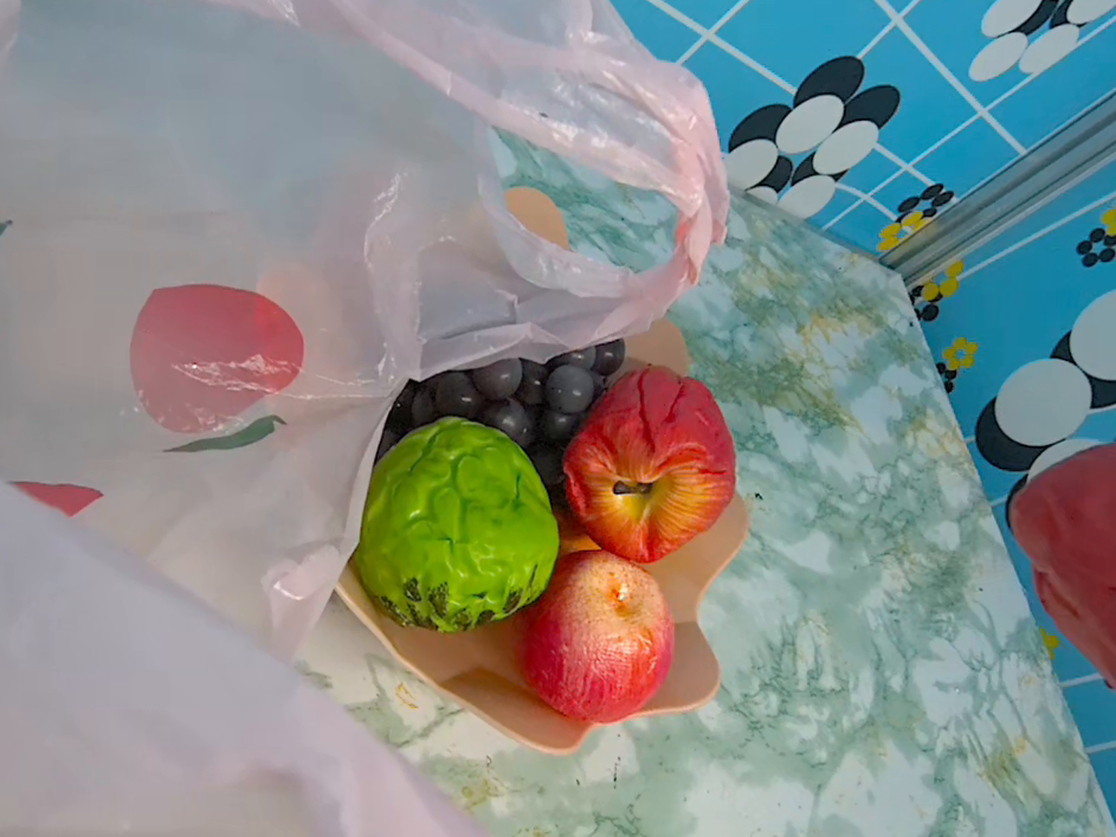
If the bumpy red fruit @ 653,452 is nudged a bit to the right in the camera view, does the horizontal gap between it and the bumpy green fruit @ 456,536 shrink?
no
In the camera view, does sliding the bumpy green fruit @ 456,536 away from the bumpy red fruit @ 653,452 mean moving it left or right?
left
